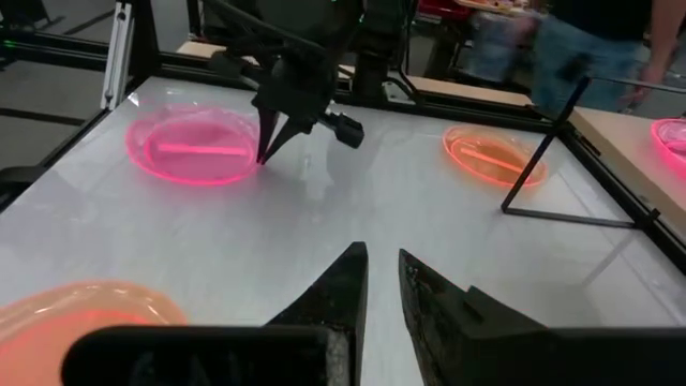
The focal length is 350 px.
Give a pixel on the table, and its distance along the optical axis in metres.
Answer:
(322, 236), 0.350 metres

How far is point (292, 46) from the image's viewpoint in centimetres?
30.3

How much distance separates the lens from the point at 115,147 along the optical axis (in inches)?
15.70

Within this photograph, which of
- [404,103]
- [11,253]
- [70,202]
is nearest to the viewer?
[11,253]

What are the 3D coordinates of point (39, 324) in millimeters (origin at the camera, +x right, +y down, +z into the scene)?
(-211, 90, 238)

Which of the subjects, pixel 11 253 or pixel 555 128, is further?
pixel 555 128

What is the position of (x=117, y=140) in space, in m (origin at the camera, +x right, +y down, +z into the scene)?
(-0.270, -0.063, 0.408)

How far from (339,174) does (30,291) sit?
0.305 metres

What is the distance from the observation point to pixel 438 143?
534 mm

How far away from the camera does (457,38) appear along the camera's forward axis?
2536mm

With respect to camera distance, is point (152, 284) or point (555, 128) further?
point (555, 128)

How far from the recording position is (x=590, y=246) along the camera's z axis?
411 mm

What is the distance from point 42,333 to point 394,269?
0.900ft

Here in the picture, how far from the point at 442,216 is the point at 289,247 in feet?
0.603

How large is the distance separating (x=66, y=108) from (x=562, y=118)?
238.1cm

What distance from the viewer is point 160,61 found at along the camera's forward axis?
1.818 ft

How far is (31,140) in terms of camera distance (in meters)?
1.658

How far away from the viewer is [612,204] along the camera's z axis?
1.597ft
